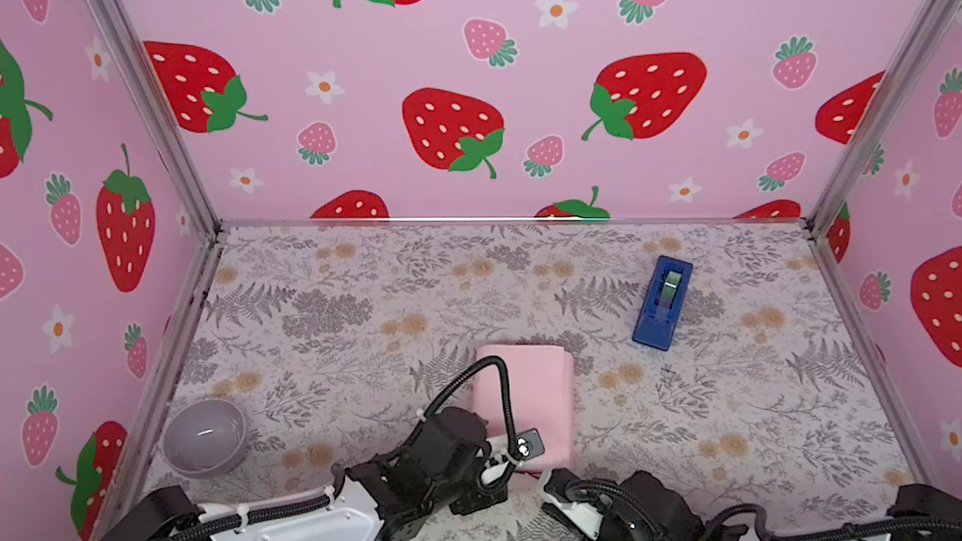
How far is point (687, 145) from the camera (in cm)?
114.8
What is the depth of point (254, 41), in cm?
98.3
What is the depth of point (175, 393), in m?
1.016
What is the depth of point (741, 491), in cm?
90.6
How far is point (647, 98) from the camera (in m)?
1.071
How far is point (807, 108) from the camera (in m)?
1.084
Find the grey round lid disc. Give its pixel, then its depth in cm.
(200, 437), 93.4 cm
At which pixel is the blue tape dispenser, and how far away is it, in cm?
(662, 305), 104.8 cm
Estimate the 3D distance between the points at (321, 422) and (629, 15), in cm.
77.4
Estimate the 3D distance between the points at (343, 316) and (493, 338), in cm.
26.3
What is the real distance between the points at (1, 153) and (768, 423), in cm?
107.7
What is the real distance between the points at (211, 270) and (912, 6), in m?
1.230
